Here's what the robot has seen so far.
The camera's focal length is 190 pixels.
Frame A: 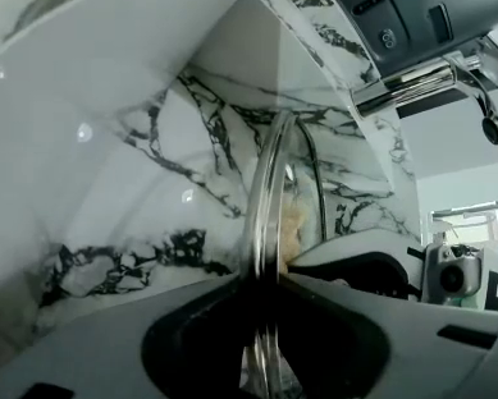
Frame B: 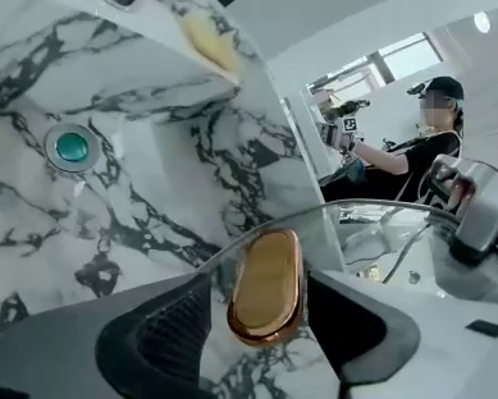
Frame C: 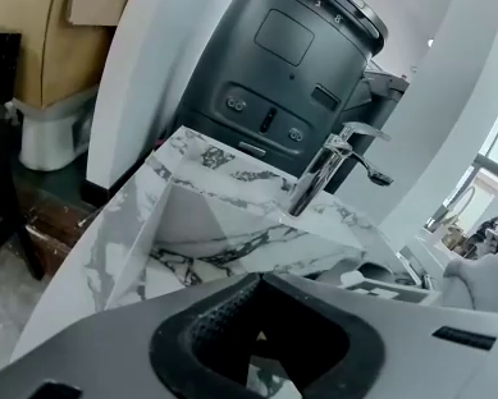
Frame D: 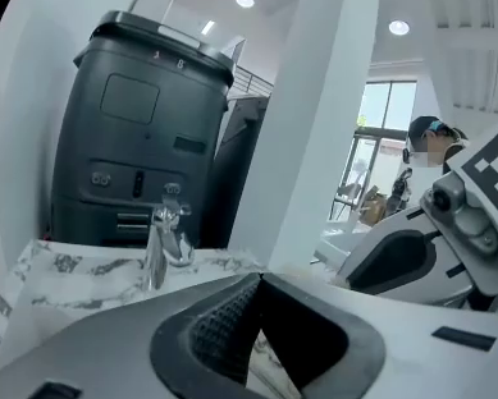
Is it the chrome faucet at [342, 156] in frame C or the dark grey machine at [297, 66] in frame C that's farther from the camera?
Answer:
dark grey machine
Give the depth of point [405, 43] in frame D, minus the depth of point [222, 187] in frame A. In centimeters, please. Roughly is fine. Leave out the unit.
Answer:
276
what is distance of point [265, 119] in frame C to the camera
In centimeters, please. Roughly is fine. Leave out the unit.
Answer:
60
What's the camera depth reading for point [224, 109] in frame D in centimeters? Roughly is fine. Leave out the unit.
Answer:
76
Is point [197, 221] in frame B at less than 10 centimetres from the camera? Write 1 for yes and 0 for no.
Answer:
0
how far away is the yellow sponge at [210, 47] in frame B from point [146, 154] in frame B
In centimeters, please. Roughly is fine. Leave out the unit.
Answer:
17
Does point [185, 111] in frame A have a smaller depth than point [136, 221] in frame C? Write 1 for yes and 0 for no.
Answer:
0
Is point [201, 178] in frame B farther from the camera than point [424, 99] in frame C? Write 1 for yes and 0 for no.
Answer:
0
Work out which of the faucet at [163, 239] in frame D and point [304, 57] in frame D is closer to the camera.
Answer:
faucet at [163, 239] in frame D
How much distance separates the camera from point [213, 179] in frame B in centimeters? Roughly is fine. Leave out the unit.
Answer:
33
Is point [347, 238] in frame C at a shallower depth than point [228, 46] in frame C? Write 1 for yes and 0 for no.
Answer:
1
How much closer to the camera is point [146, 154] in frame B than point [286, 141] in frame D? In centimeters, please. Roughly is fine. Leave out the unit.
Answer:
32
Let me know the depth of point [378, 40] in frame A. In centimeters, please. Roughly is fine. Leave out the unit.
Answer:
37
